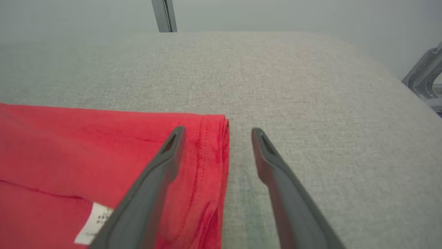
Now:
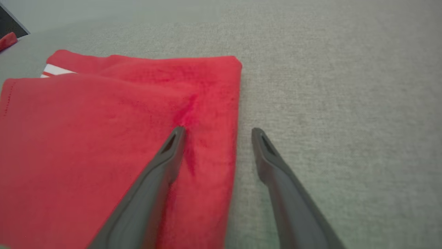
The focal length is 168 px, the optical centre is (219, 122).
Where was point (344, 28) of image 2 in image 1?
[212, 69]
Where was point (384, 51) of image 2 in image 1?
[232, 88]
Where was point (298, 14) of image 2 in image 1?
[185, 55]
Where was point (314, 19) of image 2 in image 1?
[194, 60]
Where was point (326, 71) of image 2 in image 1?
[182, 105]
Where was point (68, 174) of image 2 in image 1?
out of view
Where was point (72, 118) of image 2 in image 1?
out of view
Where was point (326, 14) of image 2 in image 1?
[205, 56]
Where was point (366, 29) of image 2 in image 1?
[227, 70]
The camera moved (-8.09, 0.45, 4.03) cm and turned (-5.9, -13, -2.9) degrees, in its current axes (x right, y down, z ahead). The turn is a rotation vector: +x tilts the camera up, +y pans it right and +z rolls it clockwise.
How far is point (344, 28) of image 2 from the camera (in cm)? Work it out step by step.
Same point in image 1: (212, 69)
Lens distortion: too large to triangulate
Estimated depth ≈ 16.0 cm
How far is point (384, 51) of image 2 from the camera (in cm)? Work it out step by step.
Same point in image 1: (232, 88)
Lens distortion: too large to triangulate
Estimated depth ≈ 13.4 cm
